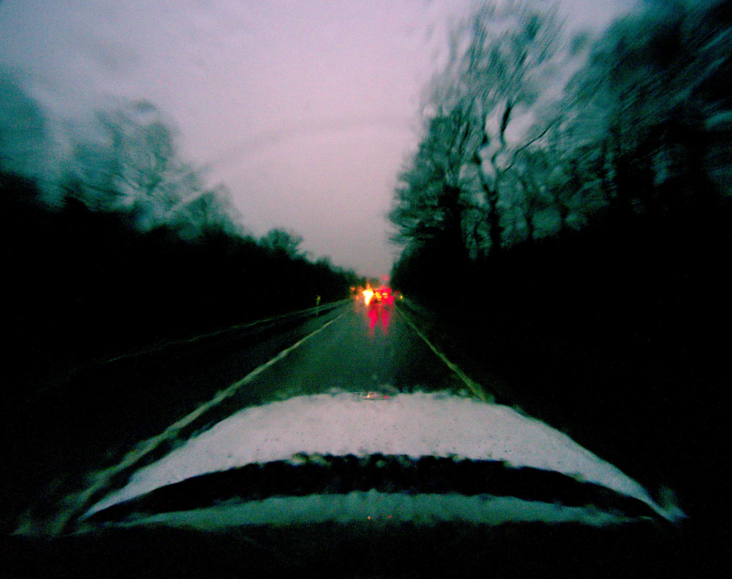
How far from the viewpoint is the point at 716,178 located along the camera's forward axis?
5979mm

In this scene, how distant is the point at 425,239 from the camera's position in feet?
105

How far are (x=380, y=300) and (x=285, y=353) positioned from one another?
59.6 feet

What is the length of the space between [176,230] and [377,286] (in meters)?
15.6

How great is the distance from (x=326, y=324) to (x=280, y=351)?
5635mm

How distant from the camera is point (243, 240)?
1238 inches

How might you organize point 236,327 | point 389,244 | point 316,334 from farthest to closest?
point 389,244 > point 236,327 > point 316,334

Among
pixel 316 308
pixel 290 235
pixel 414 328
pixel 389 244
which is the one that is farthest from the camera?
pixel 290 235

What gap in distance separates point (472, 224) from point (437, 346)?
15969 mm

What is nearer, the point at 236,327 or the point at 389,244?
the point at 236,327

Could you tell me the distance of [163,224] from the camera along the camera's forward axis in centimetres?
1705

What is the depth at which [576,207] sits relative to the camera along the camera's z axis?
11.2m

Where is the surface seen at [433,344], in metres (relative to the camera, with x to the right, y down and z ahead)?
(1.68, 1.51, 7.37)

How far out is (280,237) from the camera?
131 ft

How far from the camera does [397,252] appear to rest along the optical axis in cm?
3252

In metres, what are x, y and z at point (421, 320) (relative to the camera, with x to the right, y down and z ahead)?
(2.43, 1.57, 13.33)

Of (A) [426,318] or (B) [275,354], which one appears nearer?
(B) [275,354]

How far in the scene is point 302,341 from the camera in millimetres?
8098

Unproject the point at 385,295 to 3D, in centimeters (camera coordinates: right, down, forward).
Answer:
(133, 65, 2468)

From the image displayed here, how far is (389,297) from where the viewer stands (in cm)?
2479

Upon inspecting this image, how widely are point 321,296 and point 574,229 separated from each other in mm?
23858

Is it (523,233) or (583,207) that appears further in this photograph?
(523,233)

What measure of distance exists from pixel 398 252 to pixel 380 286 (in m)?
9.21
